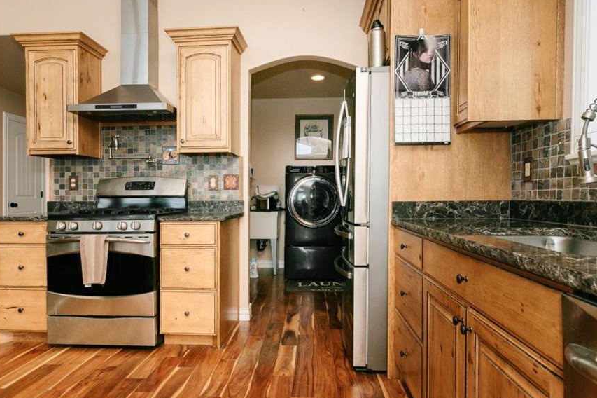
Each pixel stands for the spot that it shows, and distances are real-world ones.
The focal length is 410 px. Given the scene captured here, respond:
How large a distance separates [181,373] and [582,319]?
83.0 inches

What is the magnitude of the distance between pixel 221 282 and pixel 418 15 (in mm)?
2013

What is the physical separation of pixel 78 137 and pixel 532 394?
3.20 m

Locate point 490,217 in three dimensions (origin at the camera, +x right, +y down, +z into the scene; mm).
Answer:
(1055, 106, 2280)

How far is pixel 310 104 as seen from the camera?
613cm

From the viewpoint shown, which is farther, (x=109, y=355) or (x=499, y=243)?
(x=109, y=355)

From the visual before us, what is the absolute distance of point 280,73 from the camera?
15.7 ft

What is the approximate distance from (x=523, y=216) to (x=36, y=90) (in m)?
3.37

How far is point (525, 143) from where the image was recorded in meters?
2.17

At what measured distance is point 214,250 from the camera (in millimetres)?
2693

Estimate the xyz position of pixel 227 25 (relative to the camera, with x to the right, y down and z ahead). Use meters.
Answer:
(-0.55, -1.32, 3.18)

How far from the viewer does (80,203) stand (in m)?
3.33

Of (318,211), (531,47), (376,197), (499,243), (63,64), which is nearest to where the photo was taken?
(499,243)

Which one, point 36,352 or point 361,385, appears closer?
point 361,385

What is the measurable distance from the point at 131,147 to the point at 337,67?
93.5 inches

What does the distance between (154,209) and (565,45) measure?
2782mm

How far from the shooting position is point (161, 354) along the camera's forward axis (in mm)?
2568

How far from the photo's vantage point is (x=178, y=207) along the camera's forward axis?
326 centimetres

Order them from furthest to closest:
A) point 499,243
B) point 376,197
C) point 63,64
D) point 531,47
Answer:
point 63,64, point 376,197, point 531,47, point 499,243

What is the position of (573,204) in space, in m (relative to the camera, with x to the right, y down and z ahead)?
(1.16, 0.03, 1.75)

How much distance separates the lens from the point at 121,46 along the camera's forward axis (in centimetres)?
322

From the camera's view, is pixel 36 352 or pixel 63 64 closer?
pixel 36 352

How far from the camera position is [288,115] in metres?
6.13
